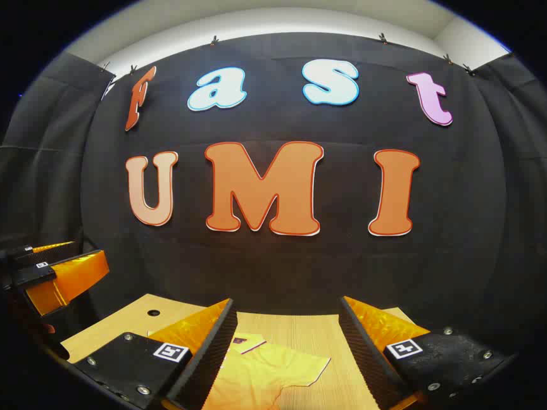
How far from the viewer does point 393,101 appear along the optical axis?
0.511 m

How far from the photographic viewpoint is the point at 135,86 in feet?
2.052

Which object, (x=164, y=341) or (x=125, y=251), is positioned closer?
(x=164, y=341)

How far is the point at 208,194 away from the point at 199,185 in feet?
0.152

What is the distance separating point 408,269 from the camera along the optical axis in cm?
57.5

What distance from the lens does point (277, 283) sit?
0.632 metres

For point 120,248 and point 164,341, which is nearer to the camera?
point 164,341

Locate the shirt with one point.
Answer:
(249, 384)

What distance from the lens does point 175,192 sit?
0.624m

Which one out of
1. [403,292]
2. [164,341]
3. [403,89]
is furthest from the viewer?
[403,292]

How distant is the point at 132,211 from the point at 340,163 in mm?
757

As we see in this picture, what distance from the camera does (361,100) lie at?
52.6cm

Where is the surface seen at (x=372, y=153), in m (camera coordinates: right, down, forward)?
(0.291, -0.176, 0.537)

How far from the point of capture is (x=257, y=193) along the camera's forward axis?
0.584 m

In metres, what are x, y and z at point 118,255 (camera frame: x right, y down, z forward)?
(-0.611, 0.214, 0.609)

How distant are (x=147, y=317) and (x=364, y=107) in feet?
3.563

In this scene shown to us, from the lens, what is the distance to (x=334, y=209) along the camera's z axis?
57.2cm

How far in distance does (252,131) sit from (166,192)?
1.188 feet
